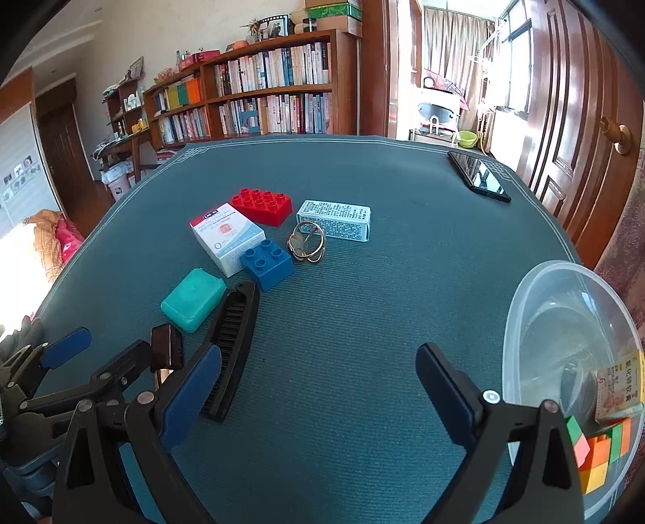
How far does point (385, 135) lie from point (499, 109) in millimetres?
3445

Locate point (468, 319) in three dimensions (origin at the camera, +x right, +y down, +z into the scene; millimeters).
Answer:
(114, 33, 161)

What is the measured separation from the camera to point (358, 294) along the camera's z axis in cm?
18.4

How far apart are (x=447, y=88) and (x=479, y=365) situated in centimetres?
483.8

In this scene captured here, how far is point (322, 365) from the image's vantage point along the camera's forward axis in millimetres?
149

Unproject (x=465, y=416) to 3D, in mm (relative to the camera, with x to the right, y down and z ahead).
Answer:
(47, 45, 60)

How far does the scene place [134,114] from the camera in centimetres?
148.0

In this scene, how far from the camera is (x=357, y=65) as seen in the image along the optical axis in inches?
32.41

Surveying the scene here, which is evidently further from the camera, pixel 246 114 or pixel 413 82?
pixel 413 82

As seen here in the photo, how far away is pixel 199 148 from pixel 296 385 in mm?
573

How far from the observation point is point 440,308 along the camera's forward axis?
0.170 meters

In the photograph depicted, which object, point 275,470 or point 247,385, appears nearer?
point 275,470

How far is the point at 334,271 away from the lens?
201mm

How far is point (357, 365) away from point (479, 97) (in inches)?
186.69

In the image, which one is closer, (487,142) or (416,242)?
(416,242)

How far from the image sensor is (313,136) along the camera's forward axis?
1.520ft

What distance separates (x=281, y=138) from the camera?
1.539 ft
